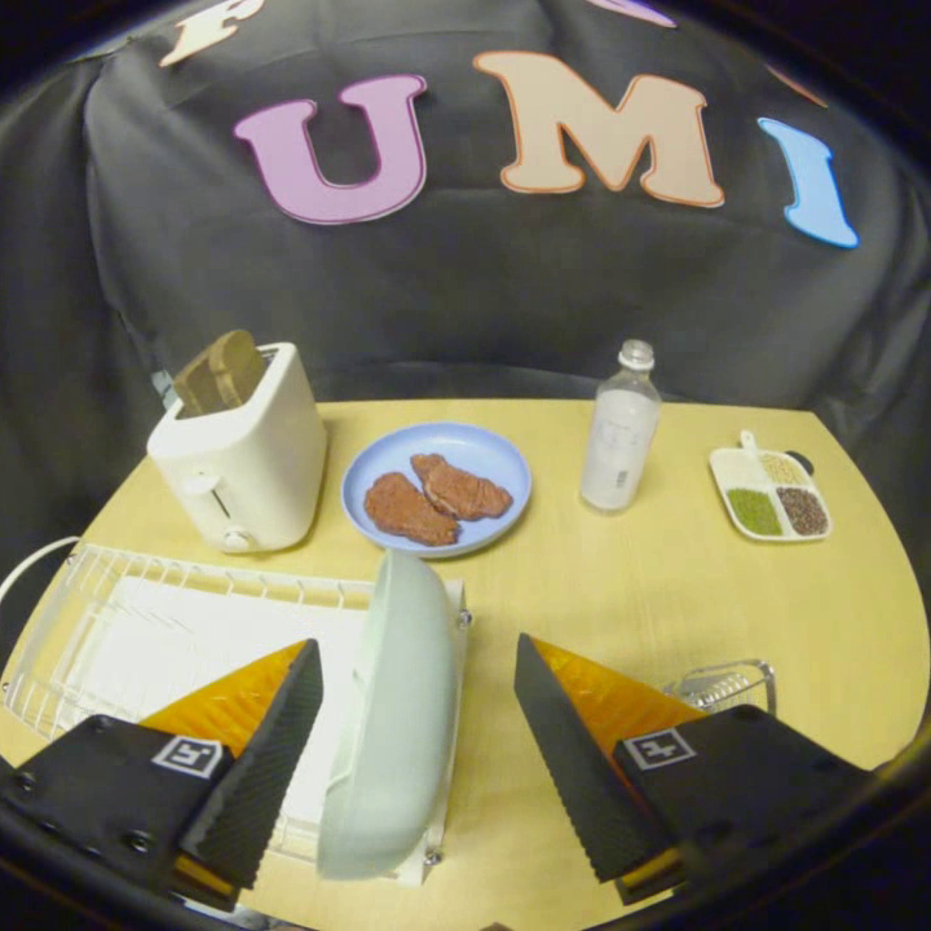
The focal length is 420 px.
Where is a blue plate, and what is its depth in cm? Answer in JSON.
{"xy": [380, 464], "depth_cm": 50.3}
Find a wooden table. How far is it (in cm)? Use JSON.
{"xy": [687, 596], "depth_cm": 32.0}
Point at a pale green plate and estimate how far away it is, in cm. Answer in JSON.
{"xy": [396, 718], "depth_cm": 9.5}
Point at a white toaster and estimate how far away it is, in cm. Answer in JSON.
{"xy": [241, 451], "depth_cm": 33.5}
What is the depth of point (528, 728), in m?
0.259
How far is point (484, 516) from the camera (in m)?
0.414
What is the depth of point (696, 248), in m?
0.443
